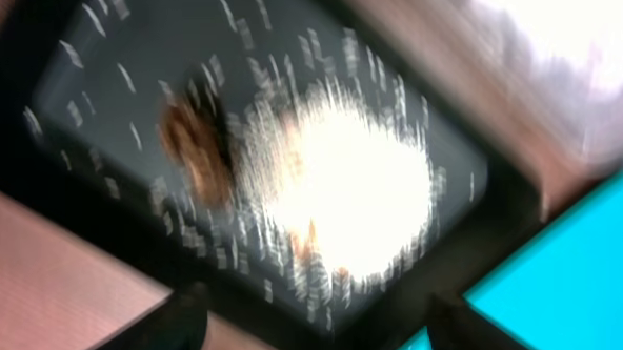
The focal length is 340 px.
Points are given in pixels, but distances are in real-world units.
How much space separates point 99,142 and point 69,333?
159mm

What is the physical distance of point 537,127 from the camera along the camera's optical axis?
0.691 ft

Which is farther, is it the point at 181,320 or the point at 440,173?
the point at 440,173

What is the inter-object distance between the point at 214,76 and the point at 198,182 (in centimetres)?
6.1

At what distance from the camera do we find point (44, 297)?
0.814 feet

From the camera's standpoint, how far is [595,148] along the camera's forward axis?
211mm

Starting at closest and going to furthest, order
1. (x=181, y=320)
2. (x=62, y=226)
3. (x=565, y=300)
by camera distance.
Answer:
(x=181, y=320), (x=62, y=226), (x=565, y=300)

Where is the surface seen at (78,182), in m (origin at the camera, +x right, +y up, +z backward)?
(-0.145, -0.005, -0.214)

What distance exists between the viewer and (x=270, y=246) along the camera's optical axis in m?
0.232

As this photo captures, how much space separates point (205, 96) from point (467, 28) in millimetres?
152

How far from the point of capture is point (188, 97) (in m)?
0.199

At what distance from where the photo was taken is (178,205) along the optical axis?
22.1 centimetres

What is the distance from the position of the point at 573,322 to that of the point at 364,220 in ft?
0.639

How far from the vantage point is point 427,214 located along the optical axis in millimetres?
226

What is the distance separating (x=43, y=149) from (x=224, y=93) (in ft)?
0.383

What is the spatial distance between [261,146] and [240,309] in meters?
0.119

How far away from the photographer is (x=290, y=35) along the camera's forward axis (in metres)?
0.189

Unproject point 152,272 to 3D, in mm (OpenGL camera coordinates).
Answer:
(-112, -69, -241)

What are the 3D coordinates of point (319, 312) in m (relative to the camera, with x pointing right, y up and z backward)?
(0.006, -0.102, -0.252)

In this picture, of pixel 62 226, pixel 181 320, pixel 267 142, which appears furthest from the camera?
pixel 62 226

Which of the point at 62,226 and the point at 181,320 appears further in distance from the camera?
the point at 62,226

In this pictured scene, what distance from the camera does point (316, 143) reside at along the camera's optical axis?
0.207 m

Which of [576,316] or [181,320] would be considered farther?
[576,316]
